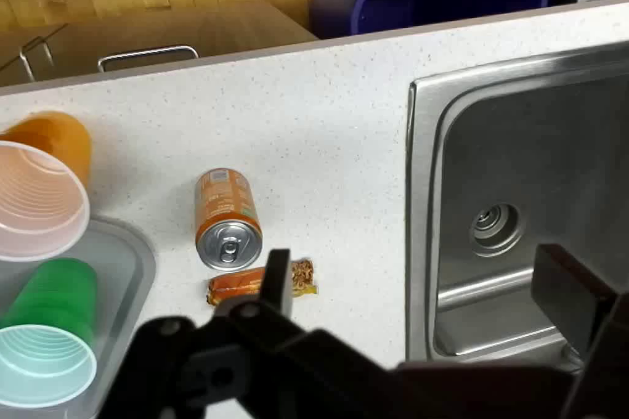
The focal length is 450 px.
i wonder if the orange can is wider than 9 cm no
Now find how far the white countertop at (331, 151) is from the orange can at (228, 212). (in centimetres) 14.9 cm
